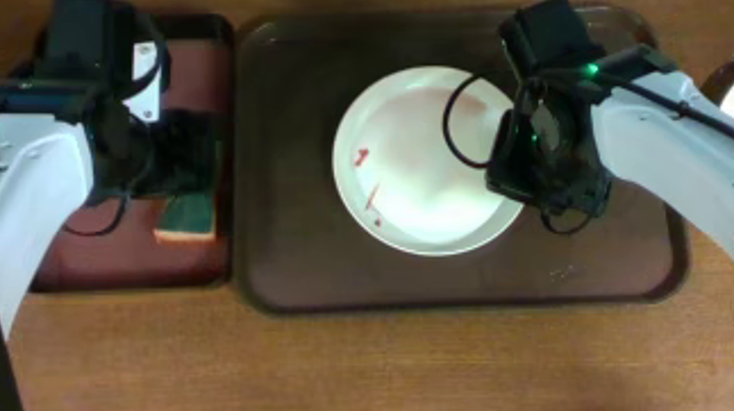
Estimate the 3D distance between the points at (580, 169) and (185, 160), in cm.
30.1
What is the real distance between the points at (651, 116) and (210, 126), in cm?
36.8
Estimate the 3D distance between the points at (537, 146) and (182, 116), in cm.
27.6
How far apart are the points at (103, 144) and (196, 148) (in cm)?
18.4
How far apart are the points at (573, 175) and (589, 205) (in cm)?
6.5
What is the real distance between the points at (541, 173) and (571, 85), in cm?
15.1
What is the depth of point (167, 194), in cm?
80.5
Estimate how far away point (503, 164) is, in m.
0.840
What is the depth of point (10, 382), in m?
0.467
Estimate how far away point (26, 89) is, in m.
0.634
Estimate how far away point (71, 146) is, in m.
0.596
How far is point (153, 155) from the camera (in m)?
0.780
